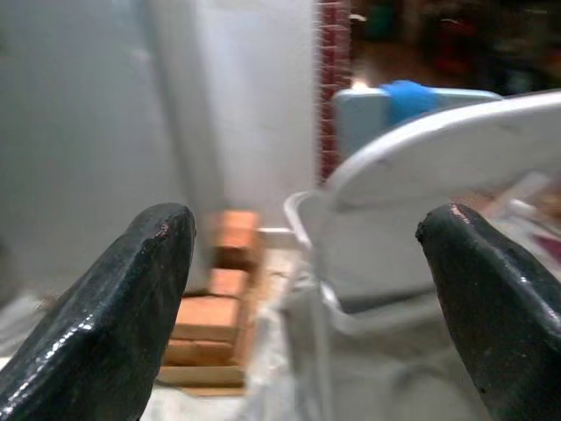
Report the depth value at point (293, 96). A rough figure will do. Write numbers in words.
nine hundred eighty-seven millimetres
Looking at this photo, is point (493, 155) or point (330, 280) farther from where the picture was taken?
point (330, 280)
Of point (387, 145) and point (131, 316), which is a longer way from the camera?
point (387, 145)
